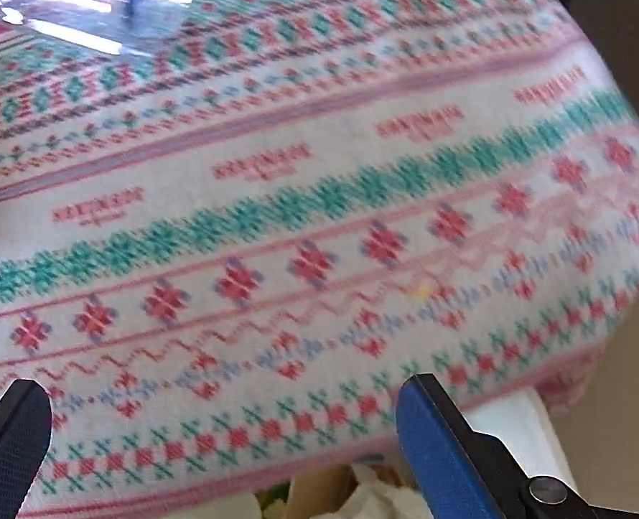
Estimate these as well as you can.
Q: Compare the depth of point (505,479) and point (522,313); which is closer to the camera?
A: Point (505,479).
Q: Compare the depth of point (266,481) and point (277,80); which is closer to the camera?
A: Point (266,481).
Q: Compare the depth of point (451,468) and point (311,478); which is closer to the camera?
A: Point (451,468).
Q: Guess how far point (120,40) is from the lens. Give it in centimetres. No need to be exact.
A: Approximately 22 cm.
